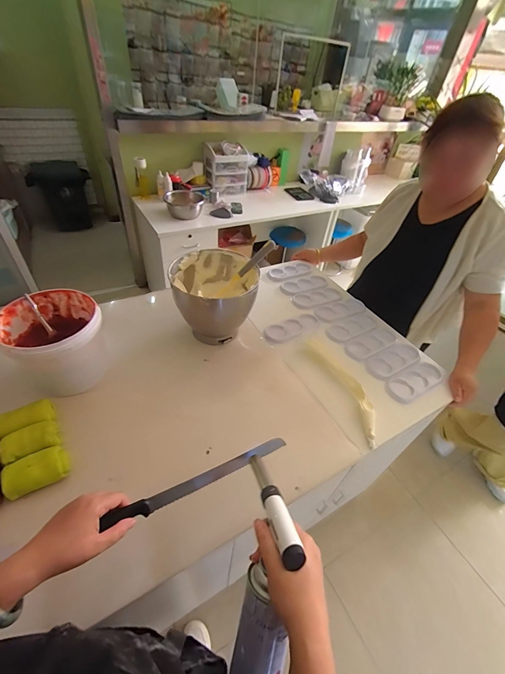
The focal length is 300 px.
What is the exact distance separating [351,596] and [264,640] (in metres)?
1.370

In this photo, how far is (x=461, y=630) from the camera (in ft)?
3.999

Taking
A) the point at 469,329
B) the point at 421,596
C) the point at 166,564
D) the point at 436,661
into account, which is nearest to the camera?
the point at 166,564

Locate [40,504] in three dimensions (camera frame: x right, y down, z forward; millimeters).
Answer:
(-408, 321, 571)

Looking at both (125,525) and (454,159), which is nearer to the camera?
(125,525)

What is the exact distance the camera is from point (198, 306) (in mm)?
772

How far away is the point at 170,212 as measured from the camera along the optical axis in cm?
198.3

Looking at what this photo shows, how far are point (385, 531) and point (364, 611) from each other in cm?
33.3

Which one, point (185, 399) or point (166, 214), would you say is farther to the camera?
point (166, 214)

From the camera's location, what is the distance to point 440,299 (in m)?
1.005

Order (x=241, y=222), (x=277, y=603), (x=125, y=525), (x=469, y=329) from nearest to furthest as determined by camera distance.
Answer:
(x=277, y=603), (x=125, y=525), (x=469, y=329), (x=241, y=222)

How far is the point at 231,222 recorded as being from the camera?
82.77 inches

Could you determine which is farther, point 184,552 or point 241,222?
point 241,222

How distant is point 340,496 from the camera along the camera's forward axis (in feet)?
3.426

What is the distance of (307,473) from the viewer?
0.660 m

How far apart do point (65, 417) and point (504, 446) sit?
1.609m

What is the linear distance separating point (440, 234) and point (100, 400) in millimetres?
1134

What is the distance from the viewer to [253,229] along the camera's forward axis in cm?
235.6

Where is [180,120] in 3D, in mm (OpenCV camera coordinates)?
(-529, -1584, 2175)

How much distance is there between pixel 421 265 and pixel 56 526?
1.178 m

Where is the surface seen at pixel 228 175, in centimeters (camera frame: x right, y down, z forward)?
(-19.3, -130.2, 239.3)

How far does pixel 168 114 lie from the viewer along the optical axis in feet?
6.875

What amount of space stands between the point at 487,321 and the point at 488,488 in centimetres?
131.6
